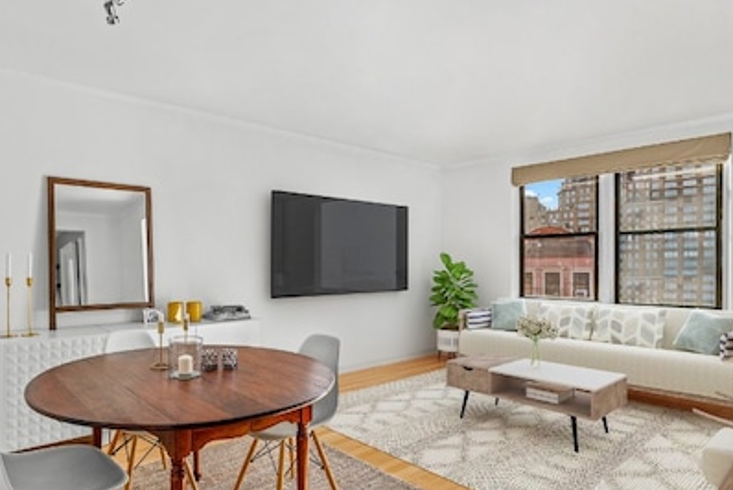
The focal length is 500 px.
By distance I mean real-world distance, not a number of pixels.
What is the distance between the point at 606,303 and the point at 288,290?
11.0ft

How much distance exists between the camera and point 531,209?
247 inches

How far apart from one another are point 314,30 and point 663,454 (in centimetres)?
339

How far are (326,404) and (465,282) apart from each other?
13.1 ft

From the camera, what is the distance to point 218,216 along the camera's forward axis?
4255 mm

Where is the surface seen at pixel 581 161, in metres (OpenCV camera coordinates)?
(2.17, -0.87, 5.76)

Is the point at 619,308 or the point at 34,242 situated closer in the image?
the point at 34,242

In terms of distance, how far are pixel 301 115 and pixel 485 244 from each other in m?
3.06

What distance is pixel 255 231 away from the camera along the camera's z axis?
4559mm

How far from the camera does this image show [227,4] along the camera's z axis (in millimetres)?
2497

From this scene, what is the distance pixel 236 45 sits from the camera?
9.72 feet

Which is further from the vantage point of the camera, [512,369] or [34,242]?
[512,369]

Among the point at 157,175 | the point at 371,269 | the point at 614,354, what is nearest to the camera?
the point at 157,175

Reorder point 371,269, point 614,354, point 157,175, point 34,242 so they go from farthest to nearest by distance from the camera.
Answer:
point 371,269 → point 614,354 → point 157,175 → point 34,242

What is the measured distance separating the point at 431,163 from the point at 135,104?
3832 mm

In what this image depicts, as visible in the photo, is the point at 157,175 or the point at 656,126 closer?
the point at 157,175

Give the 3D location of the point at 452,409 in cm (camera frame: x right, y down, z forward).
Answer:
(65, 133, 417)

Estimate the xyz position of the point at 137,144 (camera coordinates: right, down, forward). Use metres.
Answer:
(-1.81, -0.79, 3.72)

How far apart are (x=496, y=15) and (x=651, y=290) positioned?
3.81m

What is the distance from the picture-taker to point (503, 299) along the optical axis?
6.09m

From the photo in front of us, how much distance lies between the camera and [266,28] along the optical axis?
2784 mm

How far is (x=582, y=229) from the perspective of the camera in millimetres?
5920

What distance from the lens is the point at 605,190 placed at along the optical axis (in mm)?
5793
